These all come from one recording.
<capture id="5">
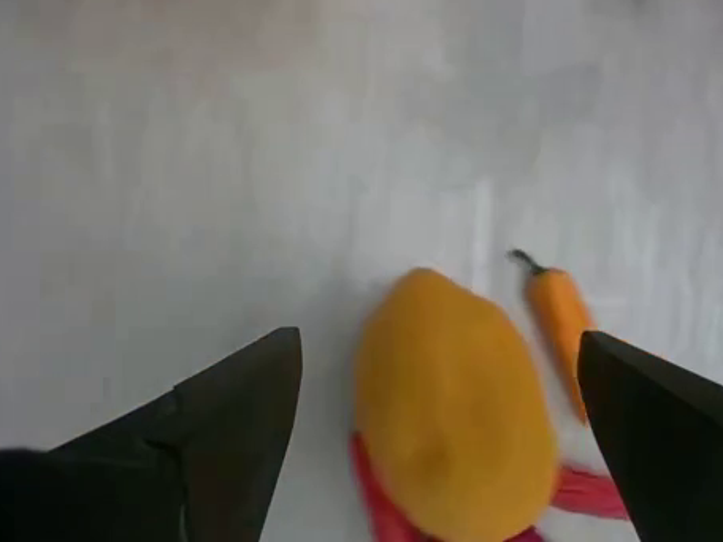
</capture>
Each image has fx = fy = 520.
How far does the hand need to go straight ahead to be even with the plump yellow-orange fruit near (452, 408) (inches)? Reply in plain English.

0.4 inches more.

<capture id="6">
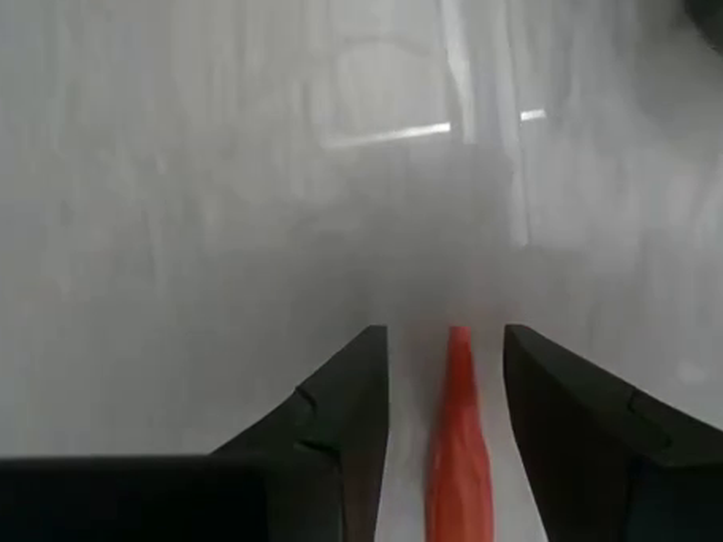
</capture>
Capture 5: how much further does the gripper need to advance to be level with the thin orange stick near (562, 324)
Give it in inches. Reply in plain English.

The thin orange stick near (562, 324) is 2.3 inches ahead.

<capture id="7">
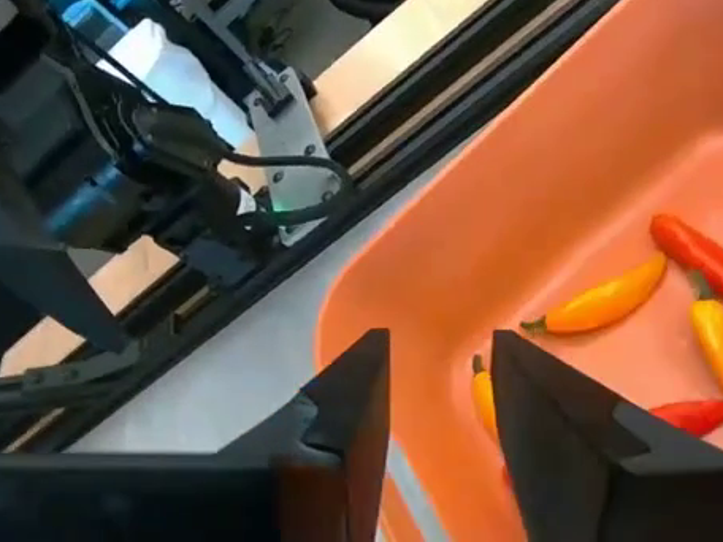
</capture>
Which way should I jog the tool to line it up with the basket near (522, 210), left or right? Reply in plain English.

The basket near (522, 210)? right.

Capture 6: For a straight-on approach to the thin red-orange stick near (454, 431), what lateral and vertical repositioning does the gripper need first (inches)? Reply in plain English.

Move the gripper 0.1 inches to the right and 0.8 inches down.

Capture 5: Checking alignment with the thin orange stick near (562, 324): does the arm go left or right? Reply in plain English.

Pretty sure it's right.

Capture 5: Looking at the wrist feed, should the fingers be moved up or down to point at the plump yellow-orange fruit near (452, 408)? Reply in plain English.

Down, as the camera sees it.

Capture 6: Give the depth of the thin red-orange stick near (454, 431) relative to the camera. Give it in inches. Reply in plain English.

About 4.5 inches from the camera.

